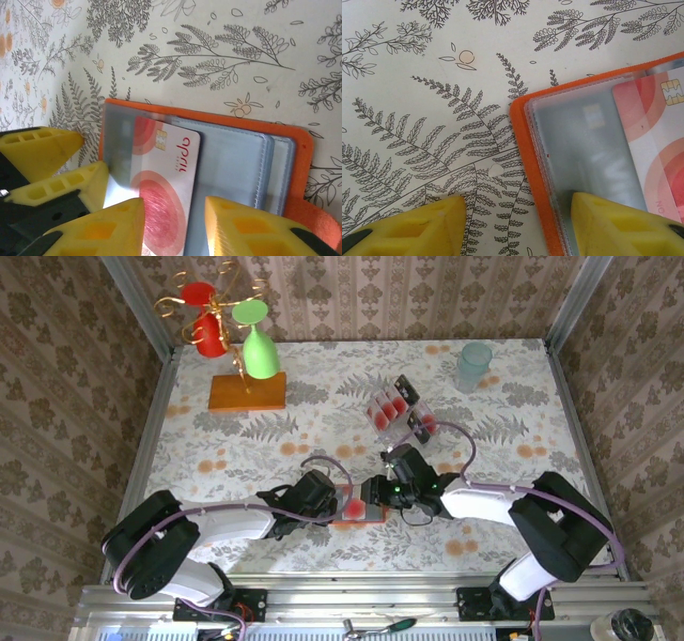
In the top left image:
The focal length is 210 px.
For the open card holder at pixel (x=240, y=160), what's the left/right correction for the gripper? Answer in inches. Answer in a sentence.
The side-to-side move that centers the gripper on the open card holder at pixel (x=240, y=160) is 1.3 in to the right.

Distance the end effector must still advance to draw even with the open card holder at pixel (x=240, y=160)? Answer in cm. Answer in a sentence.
Looking down the gripper's axis, the fingertips are behind the open card holder at pixel (x=240, y=160) by 1.6 cm.

